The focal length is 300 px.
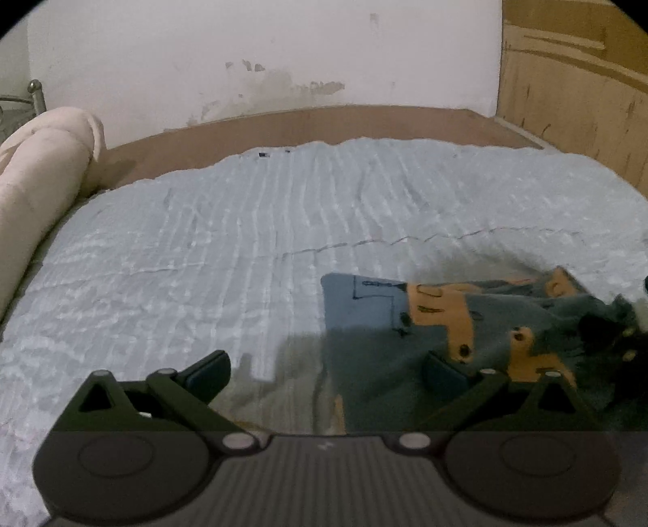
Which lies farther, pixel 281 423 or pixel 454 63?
pixel 454 63

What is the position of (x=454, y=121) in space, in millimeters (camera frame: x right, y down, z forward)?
(453, -562, 887)

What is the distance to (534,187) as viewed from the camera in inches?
13.87

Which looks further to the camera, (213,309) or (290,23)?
(290,23)

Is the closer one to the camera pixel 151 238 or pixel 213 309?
pixel 213 309

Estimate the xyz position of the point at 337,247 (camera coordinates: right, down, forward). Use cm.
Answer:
(1.0, -3.0, 27.6)

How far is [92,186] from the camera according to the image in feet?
1.928

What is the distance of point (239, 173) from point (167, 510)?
1.481 feet

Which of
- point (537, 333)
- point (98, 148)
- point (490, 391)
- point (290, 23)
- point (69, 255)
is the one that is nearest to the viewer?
point (490, 391)

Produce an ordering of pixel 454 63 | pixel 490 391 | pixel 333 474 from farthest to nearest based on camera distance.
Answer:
pixel 454 63 → pixel 490 391 → pixel 333 474

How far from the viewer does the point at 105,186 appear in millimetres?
665

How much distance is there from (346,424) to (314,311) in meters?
0.099

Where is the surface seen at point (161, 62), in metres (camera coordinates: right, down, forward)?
(-0.703, -0.927, 0.880)

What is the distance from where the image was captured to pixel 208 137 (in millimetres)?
858

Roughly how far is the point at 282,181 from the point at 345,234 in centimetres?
15.8

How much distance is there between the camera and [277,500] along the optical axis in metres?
0.041

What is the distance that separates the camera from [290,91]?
1059mm

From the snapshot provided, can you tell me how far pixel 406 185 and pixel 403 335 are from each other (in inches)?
9.82

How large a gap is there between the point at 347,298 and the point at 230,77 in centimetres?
123.9

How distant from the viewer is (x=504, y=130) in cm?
84.0

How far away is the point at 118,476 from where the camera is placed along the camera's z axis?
3.8 cm

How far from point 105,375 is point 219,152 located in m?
0.776

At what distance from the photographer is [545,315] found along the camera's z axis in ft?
0.486
